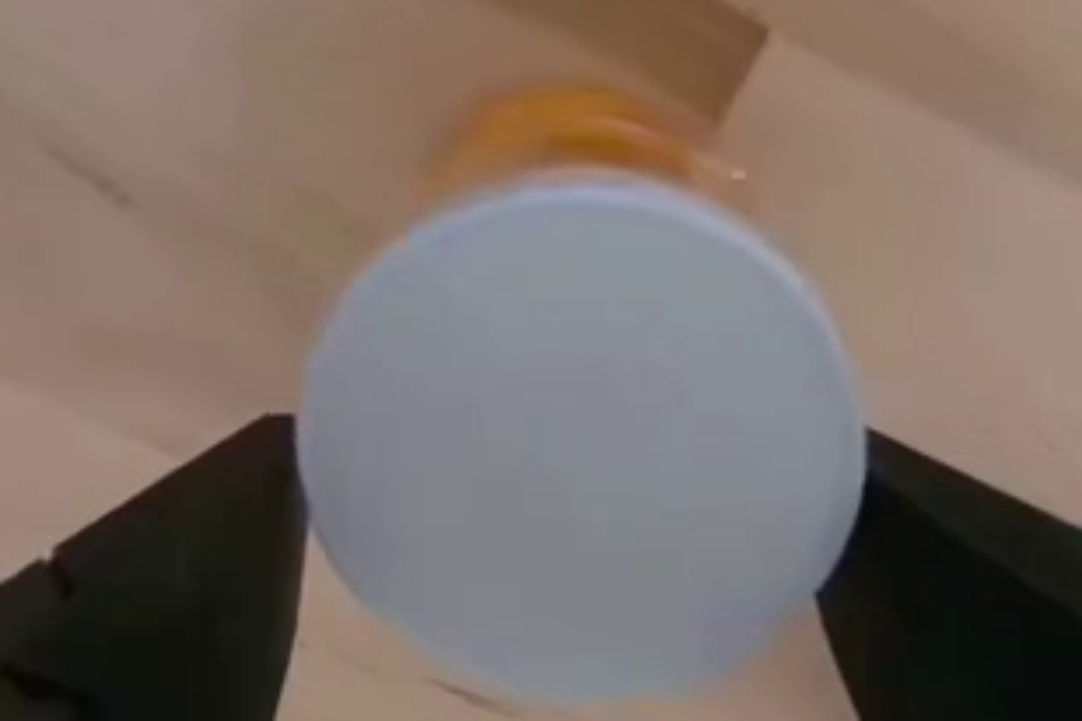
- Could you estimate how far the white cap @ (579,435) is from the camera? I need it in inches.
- 3.5 in
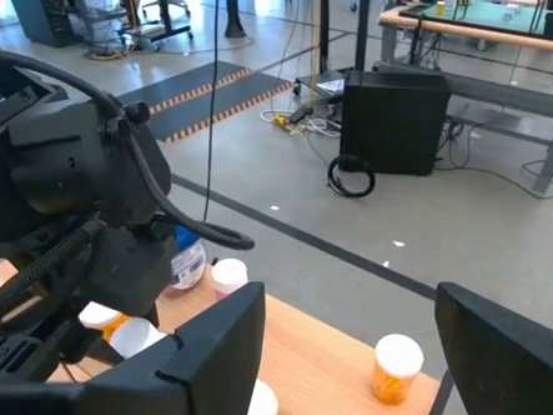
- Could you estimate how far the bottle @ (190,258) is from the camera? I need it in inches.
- 19.8 in
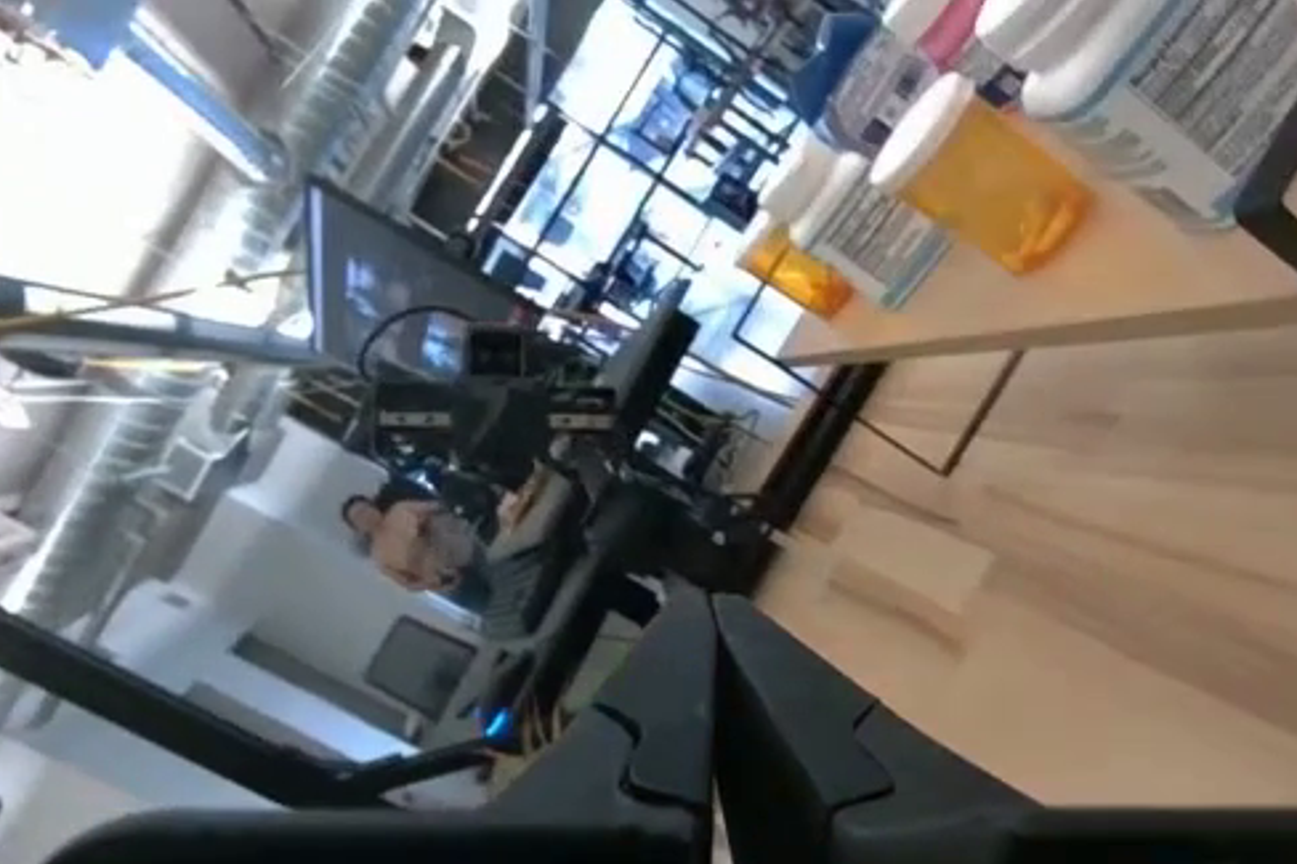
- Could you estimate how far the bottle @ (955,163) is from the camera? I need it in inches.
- 11.6 in
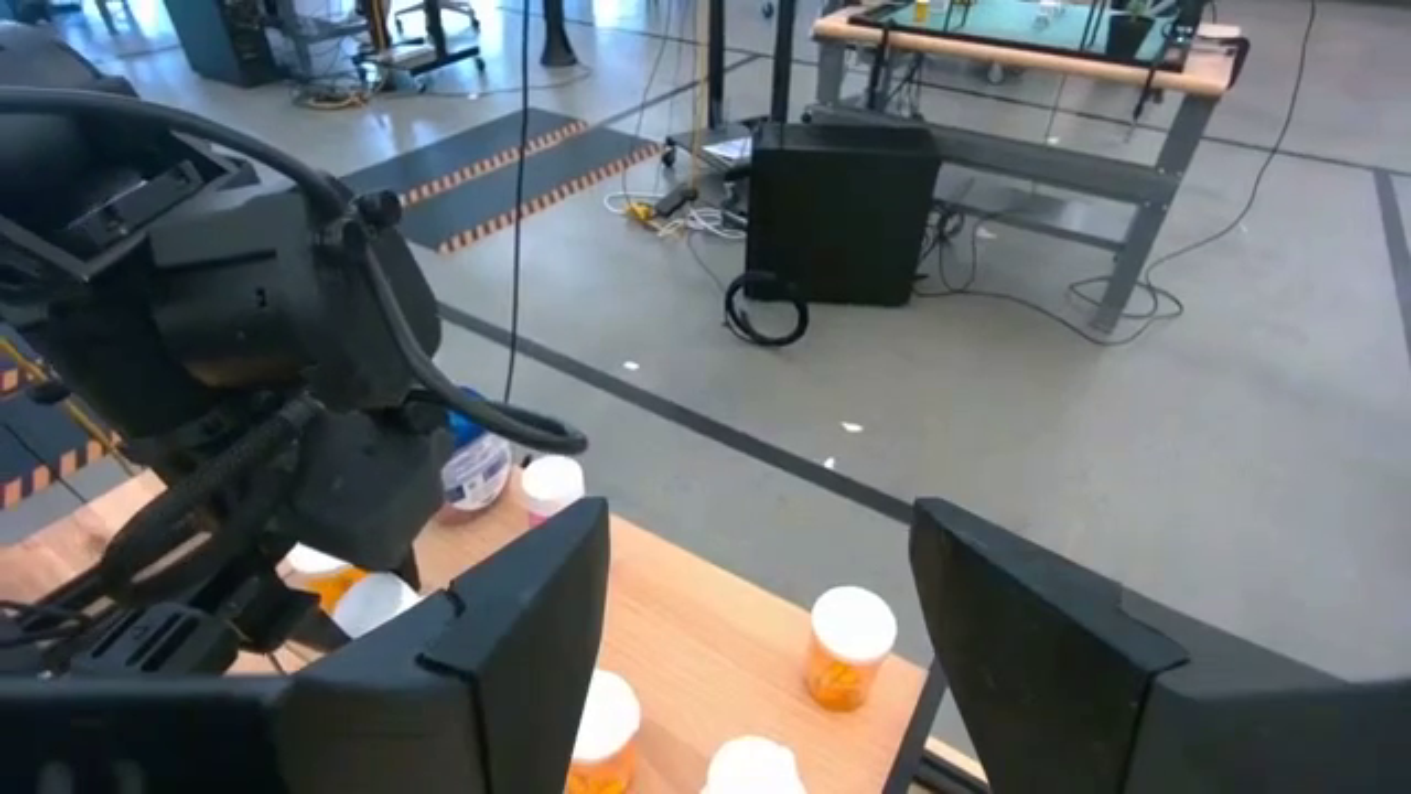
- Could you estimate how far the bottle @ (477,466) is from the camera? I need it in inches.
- 19.8 in
